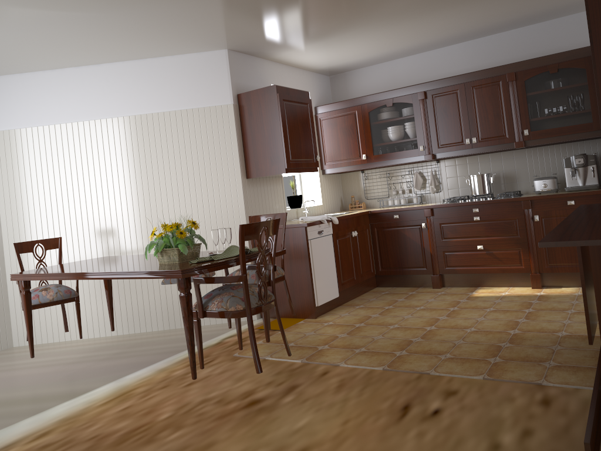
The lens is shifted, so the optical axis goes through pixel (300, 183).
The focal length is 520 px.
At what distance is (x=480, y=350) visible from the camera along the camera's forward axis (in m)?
3.11

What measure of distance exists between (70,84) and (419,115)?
3.33 meters

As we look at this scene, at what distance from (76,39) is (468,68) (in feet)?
12.3

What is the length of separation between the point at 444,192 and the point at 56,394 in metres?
4.06

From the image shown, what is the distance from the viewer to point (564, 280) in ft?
14.7

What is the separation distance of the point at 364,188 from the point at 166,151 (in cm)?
241

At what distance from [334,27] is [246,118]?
1.11m

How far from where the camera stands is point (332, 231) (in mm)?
4760

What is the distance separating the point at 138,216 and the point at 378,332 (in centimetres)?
235

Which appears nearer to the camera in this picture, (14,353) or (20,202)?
(14,353)

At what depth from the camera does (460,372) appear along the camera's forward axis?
281cm

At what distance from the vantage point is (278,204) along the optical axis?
5.11 meters

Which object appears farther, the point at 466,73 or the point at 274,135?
the point at 466,73

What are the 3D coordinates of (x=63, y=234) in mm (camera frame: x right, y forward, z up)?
(-2134, 4676, -451)

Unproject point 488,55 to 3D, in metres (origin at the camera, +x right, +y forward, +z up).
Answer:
(1.91, 5.29, 1.31)

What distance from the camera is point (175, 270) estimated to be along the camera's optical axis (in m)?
2.53

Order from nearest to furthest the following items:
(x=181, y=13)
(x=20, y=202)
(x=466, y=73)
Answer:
(x=181, y=13)
(x=20, y=202)
(x=466, y=73)

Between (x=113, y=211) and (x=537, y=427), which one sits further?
(x=113, y=211)

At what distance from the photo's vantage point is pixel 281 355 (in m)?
3.47

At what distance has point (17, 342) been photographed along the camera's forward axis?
4659mm

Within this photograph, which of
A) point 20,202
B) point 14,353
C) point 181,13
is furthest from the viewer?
point 20,202

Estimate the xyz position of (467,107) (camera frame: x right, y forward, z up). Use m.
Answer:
(1.60, 4.97, 0.74)

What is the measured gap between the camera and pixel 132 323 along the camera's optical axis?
4.65 m
